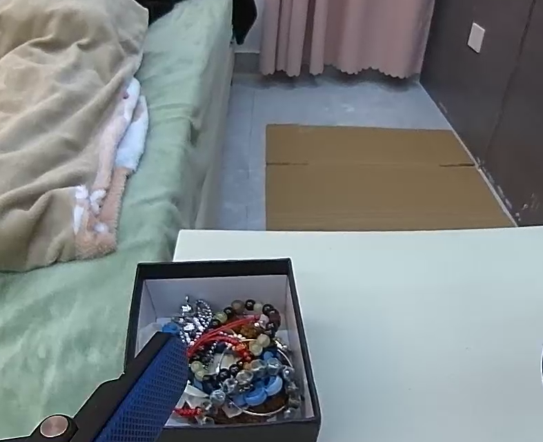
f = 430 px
(1) What's the distance between point x=88, y=230 and point x=307, y=103, in cm? Leave out the unit.
Solution: 132
(2) Report the point-to-point distance between point x=297, y=221 and point x=274, y=173. [cm] Leave out the unit.
Solution: 21
(3) Tell me if point x=88, y=230 is nearer to the camera than 20 centimeters.
Solution: No
(4) I'd like to know how much farther point x=476, y=61 is than point x=297, y=221 from where the camera is. [cm] Leave out the unit.
Solution: 16
(5) For this image, is the camera closer to point x=274, y=173 or not, when compared with point x=450, y=382?
Solution: No
